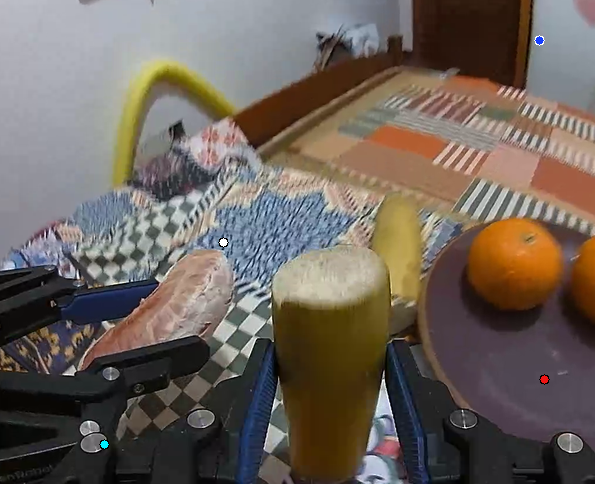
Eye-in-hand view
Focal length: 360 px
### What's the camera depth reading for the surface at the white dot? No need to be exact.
approx. 0.32 m

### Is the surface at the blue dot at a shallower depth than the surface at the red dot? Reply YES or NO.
NO

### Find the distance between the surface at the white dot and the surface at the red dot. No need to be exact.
approx. 0.27 m

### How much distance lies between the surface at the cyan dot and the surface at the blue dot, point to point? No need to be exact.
approx. 2.16 m

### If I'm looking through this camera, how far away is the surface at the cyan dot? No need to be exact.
approx. 0.06 m

